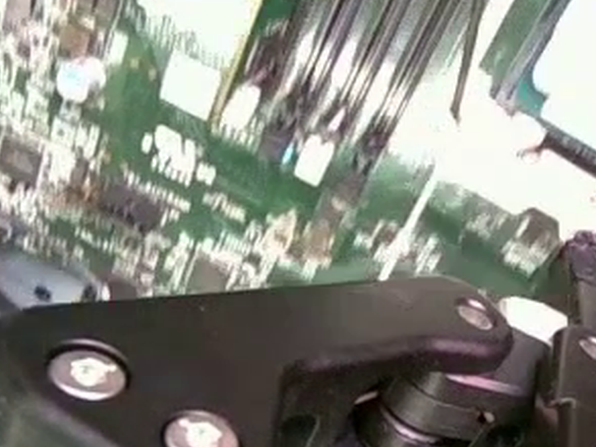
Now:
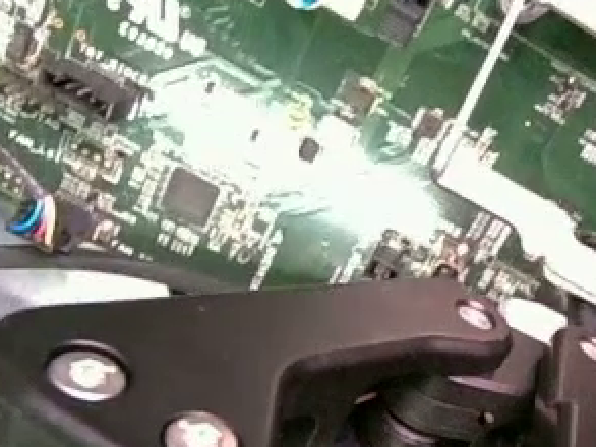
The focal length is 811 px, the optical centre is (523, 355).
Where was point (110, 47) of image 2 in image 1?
[145, 175]
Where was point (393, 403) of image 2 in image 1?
moved
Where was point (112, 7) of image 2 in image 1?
[145, 149]
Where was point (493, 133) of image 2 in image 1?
[435, 241]
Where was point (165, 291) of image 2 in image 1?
hidden
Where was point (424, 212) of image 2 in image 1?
hidden
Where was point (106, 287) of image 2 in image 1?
hidden
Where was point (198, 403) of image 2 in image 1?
on the gripper
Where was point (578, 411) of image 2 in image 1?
on the gripper
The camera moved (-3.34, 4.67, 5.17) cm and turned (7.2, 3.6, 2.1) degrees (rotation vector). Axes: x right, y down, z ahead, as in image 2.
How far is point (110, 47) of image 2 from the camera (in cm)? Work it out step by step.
In image 1: (145, 175)
Lens distortion: small
Corrected for the turn = (145, 175) rotated by (-7.2, -3.6, -2.1) degrees = (84, 291)
Parallax in y = 291 − 47 = 244 px
Pixels from centre = 291 − 355 = -64 px
Depth = (focal length × move down − pixels from centre × move ahead) ÷ parallax = (811 × 4.67 − (-64) × 5.17) ÷ 244 = (3787.37 − (-330.88)) ÷ 244 = 4118.25 ÷ 244 = 16.9 cm
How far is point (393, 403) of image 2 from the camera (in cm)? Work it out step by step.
In image 1: it moved, so can't triangulate
Depth by eye ≈ 10.8 cm
